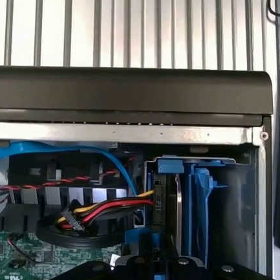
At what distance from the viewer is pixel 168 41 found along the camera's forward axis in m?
0.347

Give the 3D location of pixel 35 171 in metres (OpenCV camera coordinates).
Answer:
(-0.090, 0.027, 0.219)

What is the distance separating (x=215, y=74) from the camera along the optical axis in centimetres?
16.0

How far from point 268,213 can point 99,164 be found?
13.0cm

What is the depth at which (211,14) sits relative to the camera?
13.82 inches

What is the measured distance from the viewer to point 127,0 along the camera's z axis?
1.155 feet

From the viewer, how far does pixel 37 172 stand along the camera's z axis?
0.219m

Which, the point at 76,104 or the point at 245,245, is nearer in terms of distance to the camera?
the point at 76,104

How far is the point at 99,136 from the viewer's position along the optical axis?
153 mm

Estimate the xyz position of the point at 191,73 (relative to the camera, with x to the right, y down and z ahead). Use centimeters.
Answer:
(3.2, -4.2, 16.0)

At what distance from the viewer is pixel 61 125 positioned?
15.3 cm

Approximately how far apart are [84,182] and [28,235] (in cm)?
14.0

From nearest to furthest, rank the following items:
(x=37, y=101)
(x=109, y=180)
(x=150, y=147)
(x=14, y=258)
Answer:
(x=37, y=101) → (x=150, y=147) → (x=109, y=180) → (x=14, y=258)

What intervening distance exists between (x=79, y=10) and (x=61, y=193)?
10.21 inches

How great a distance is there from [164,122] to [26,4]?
313 mm

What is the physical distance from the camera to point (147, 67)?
34.3 cm

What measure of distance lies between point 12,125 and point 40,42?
0.766 ft

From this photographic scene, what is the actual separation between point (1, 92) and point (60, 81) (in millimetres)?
36

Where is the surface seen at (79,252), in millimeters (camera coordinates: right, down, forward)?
(-71, 132, 294)

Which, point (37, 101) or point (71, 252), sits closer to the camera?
point (37, 101)

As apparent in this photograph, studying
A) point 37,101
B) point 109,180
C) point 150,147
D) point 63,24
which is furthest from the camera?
point 63,24

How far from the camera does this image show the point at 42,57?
342 millimetres

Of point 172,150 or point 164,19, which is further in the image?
point 164,19
